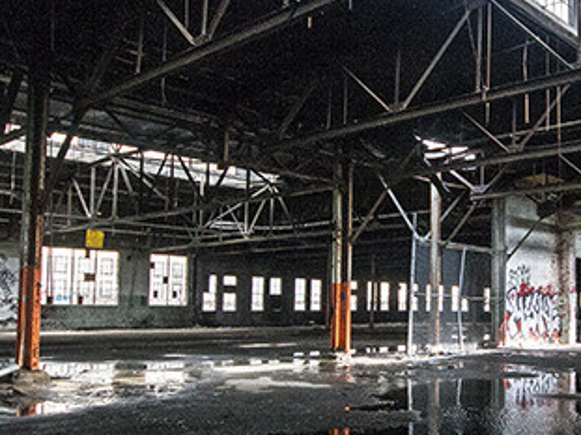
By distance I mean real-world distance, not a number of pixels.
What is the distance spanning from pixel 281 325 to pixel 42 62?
28.4 metres

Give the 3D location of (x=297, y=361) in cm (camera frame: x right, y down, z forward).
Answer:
(32, 375, 1539)

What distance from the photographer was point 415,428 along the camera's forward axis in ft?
22.7

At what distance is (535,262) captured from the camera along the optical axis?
21.8 metres

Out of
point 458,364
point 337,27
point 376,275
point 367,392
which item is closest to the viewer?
point 367,392

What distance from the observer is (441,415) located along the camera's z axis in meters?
7.68

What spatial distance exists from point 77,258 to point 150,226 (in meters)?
8.76

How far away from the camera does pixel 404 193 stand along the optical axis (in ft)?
74.6

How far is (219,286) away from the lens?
37.8m

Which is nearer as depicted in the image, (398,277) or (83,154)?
(83,154)

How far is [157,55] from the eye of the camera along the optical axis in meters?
13.0

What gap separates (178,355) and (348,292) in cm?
514

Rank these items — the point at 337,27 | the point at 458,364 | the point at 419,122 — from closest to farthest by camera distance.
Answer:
the point at 337,27 → the point at 458,364 → the point at 419,122

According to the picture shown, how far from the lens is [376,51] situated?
12673mm

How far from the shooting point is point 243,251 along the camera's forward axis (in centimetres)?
3751

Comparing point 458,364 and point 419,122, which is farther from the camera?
point 419,122

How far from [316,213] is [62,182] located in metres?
10.1

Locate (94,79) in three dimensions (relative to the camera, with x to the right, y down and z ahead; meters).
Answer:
(-3.22, -2.37, 11.83)

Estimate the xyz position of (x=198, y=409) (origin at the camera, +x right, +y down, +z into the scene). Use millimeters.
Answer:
(-1173, 2716, 8607)

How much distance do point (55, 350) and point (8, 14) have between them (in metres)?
11.5

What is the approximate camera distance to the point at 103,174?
29457mm

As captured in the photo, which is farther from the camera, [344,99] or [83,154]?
[83,154]

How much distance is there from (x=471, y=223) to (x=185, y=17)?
48.8 ft
